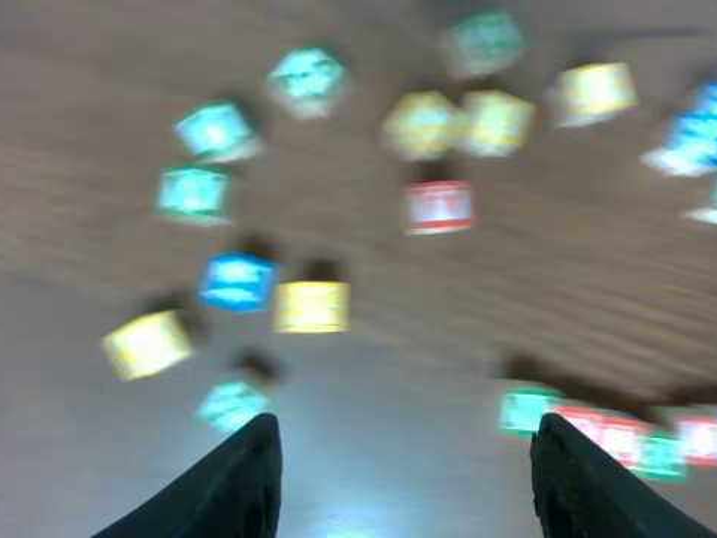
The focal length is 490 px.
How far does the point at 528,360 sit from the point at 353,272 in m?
0.14

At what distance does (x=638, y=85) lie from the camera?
337mm

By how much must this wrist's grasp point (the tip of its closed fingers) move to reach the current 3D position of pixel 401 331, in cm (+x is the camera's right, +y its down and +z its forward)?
(2.2, 0.8, 23.5)

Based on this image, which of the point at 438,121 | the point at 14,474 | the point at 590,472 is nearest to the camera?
the point at 590,472

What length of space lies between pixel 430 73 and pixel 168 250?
0.708 feet

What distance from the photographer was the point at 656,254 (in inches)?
13.05

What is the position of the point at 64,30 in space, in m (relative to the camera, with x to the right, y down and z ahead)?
(-0.194, -0.158, 0.338)

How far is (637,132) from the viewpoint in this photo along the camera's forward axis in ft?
1.10

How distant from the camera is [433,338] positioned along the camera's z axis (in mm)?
329

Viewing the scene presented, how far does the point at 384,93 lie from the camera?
0.34 m

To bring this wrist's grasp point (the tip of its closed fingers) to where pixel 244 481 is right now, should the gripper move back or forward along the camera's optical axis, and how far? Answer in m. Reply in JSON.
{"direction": "back", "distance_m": 0.018}

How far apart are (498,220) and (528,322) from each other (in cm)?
7.4

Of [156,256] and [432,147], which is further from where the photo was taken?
[156,256]

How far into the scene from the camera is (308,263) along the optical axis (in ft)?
1.09

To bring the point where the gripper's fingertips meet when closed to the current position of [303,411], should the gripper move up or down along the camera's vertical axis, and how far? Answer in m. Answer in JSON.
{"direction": "down", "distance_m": 0.061}

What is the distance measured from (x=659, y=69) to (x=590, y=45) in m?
0.06

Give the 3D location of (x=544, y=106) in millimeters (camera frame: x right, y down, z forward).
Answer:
(133, -116, 336)

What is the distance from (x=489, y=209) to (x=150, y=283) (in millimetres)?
233

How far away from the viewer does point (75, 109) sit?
1.103 ft

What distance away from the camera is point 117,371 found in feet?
1.08

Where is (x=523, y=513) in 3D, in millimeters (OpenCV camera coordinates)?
(114, 169, 324)

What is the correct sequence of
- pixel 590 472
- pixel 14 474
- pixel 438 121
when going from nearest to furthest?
pixel 590 472 → pixel 438 121 → pixel 14 474

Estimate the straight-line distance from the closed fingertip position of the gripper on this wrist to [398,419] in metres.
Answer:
0.24

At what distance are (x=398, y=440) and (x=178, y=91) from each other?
27.7 centimetres

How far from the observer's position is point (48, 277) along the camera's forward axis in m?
0.33

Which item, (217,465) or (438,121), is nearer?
(217,465)

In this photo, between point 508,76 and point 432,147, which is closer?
point 432,147
